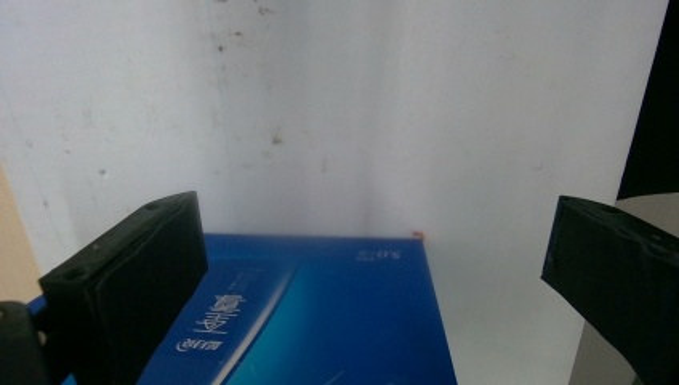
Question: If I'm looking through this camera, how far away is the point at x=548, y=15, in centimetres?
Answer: ~22.3 centimetres

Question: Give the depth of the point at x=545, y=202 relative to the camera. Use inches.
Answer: ~10.4 inches

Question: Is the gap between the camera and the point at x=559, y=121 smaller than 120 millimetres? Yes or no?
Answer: No

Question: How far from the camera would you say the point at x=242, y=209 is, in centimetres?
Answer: ~29.0 centimetres

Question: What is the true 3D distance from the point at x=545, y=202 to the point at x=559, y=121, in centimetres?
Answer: ~6.2 centimetres

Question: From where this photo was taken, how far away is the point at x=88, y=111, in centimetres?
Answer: ~27.4 centimetres

